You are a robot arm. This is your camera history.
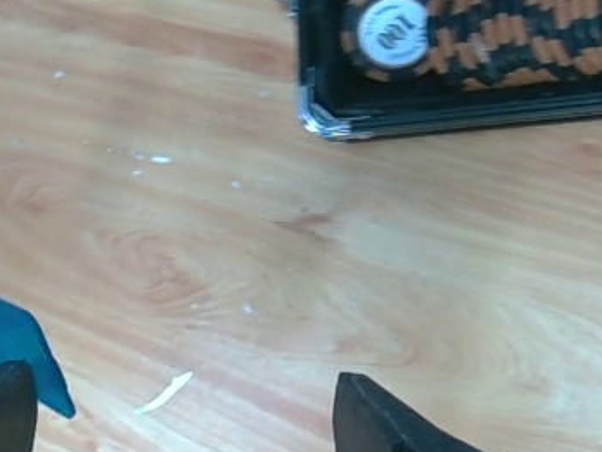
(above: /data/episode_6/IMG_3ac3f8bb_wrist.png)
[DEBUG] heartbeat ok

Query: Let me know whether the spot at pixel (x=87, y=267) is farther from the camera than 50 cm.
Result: no
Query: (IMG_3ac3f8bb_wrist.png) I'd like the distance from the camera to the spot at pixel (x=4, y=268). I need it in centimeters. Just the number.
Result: 35
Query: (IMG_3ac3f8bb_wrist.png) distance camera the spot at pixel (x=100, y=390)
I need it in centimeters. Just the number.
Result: 33
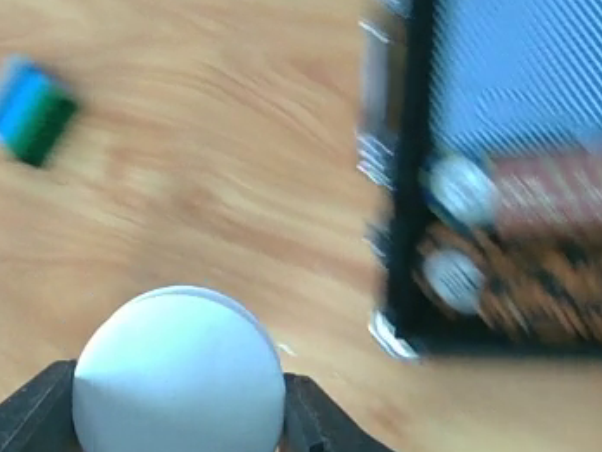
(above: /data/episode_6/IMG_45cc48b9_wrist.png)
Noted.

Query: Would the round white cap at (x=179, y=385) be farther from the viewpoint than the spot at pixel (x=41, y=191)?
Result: no
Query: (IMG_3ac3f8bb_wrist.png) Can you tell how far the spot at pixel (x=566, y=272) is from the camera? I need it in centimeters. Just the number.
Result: 29
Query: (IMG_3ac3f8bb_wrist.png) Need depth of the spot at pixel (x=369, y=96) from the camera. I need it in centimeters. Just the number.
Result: 29
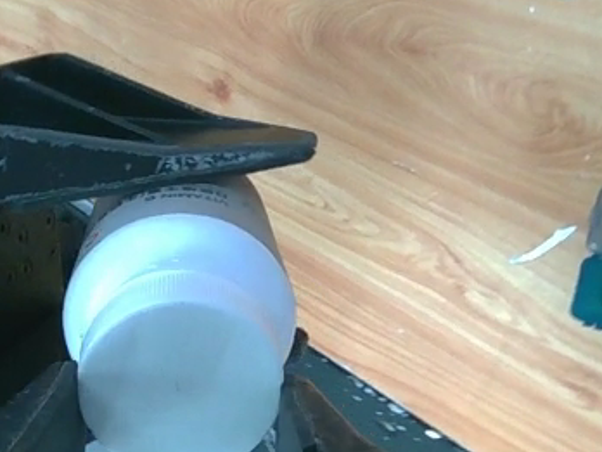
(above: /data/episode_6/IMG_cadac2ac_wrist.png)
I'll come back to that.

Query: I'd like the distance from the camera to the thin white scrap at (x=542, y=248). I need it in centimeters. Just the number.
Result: 35
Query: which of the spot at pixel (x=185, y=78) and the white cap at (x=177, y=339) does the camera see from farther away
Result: spot at pixel (x=185, y=78)
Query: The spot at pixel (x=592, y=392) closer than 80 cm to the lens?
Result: yes
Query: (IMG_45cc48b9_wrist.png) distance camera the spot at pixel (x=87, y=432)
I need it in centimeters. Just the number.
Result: 13
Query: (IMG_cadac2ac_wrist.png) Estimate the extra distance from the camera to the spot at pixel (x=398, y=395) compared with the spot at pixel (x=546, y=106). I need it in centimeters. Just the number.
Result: 6
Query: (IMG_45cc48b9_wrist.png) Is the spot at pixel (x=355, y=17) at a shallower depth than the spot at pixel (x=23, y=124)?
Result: yes
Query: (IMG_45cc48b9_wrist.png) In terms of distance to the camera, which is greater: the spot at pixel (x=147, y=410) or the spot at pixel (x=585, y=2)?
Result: spot at pixel (x=585, y=2)
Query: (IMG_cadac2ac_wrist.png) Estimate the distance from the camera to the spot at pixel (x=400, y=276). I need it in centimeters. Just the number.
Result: 39
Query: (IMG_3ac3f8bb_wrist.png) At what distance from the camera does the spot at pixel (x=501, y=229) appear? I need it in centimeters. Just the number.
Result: 30
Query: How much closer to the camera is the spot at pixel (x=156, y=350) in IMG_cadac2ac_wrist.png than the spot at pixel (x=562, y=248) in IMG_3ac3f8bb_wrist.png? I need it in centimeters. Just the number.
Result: 16
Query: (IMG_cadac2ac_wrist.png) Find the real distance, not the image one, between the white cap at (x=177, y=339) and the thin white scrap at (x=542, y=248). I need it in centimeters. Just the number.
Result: 25
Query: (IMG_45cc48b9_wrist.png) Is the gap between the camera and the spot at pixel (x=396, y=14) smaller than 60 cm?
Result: yes
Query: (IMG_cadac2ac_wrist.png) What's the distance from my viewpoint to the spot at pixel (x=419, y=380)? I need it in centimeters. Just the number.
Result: 39
